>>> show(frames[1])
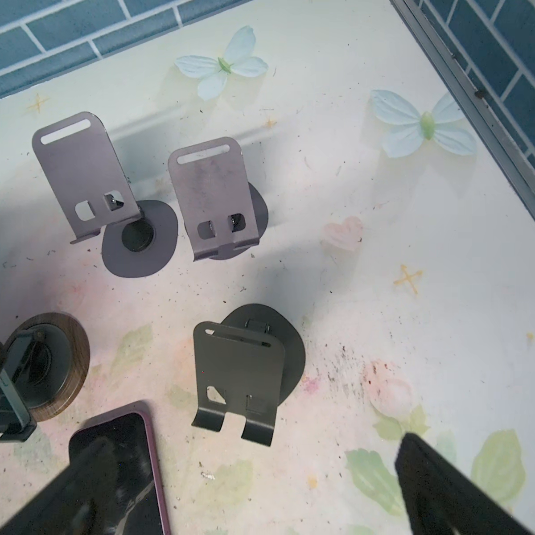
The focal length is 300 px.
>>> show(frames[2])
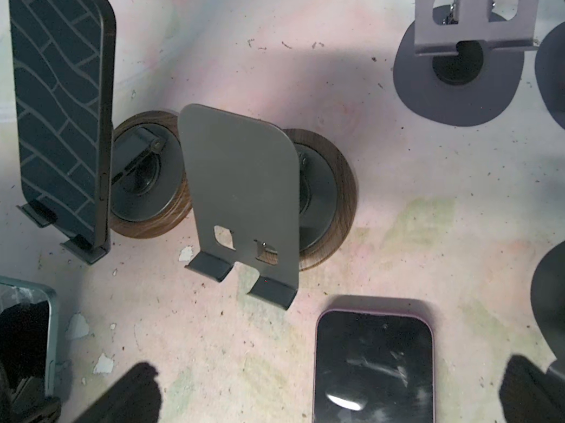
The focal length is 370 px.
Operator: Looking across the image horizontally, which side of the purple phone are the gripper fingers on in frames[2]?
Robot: Left.
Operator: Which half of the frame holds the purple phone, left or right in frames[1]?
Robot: Left.
